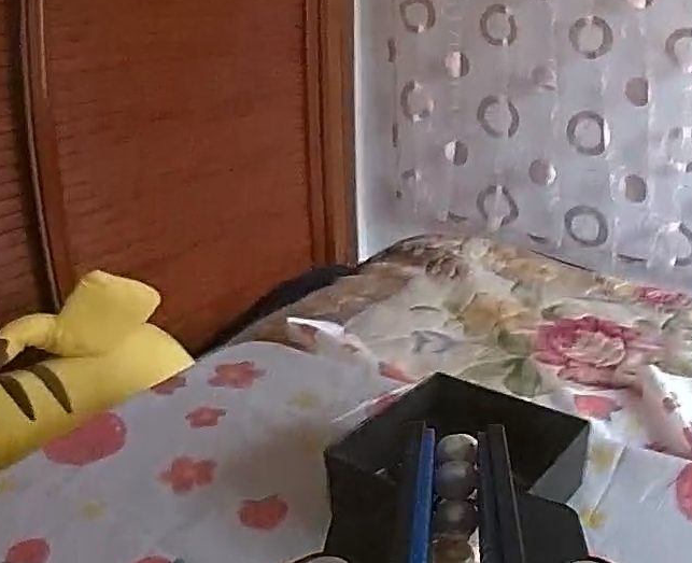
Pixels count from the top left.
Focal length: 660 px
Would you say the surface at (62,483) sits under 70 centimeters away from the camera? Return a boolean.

True

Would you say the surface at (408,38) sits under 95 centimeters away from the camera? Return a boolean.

False

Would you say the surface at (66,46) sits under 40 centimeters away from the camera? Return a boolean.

False

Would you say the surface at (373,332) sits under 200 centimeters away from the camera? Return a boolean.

True

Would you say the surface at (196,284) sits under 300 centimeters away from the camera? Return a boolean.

True

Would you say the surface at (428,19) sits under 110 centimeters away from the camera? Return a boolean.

False

